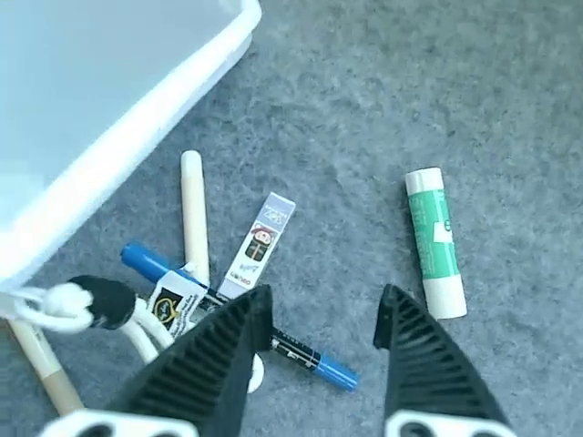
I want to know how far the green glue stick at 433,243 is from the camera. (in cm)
22.1
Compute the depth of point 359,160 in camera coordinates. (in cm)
24.2
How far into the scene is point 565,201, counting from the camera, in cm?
24.9
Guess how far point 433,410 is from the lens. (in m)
0.078
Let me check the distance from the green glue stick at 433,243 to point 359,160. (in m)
0.064
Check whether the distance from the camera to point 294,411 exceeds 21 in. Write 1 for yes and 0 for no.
0
